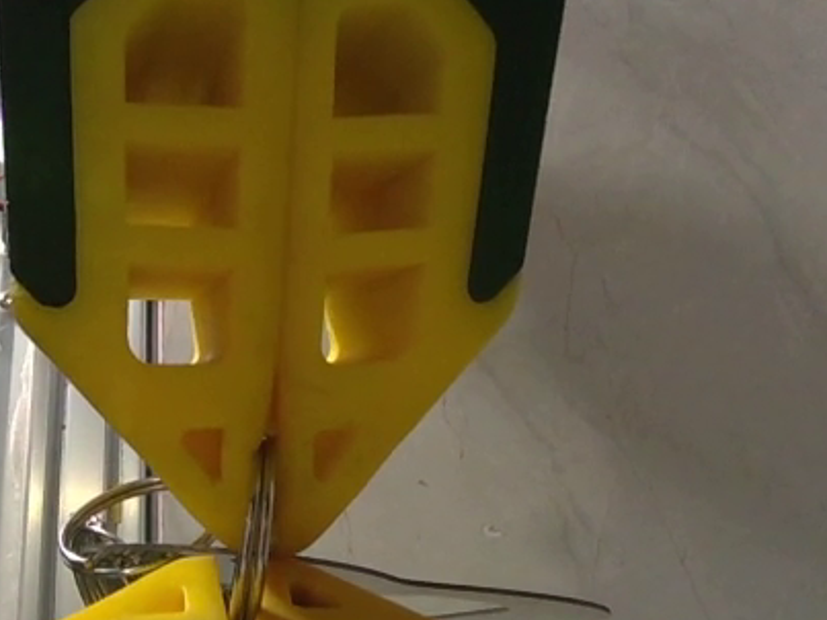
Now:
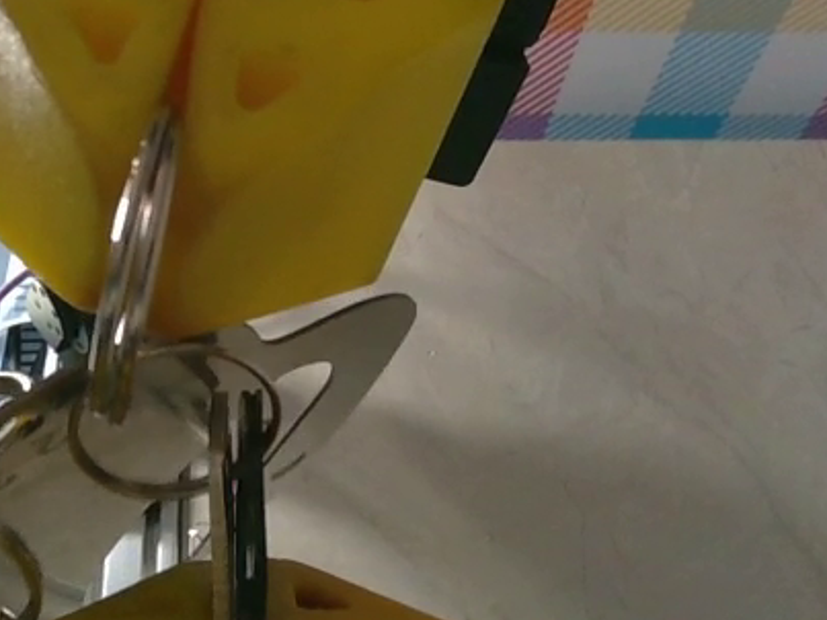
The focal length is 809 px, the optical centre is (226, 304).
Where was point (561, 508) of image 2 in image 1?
[553, 247]
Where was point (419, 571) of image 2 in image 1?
hidden
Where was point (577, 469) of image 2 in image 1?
[575, 206]
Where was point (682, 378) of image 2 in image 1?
[705, 107]
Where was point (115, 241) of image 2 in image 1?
moved
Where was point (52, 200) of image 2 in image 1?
moved
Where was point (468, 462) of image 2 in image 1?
hidden
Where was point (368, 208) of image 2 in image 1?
moved
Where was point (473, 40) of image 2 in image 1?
moved
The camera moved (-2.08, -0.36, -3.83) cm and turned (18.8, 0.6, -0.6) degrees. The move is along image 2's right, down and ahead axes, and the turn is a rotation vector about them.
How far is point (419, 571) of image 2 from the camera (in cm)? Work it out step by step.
In image 1: hidden, so can't triangulate
Depth ≈ 45.3 cm
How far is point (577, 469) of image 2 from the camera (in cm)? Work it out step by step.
In image 1: (575, 206)
Lens distortion: small
With the camera's turn undone = (575, 206) rotated by (-18.8, -0.6, 0.6) degrees = (570, 478)
Shift in y = 478 - 469 = 9 px, too small to triangulate
Depth ≈ 49.8 cm
